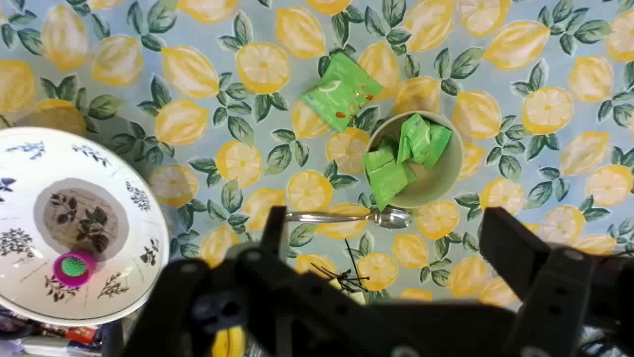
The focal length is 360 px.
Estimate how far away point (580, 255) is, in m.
0.115
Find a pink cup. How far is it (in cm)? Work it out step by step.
Position in the image: (60, 272)
Edge pixels: (62, 255), (88, 280)
Span in the image = sqrt((88 - 62)^2 + (280 - 255)^2) = 36 px
True span: about 5.8 cm
Distance from the camera = focal length * true span / span in the image = 360 * 5.8 / 36 = 58.0 cm
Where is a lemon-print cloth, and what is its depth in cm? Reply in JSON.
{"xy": [534, 159], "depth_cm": 59.3}
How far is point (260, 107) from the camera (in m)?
0.558
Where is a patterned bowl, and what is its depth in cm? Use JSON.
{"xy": [137, 233], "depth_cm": 61.0}
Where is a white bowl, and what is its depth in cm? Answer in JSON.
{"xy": [449, 177], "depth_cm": 54.1}
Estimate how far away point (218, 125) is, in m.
0.567
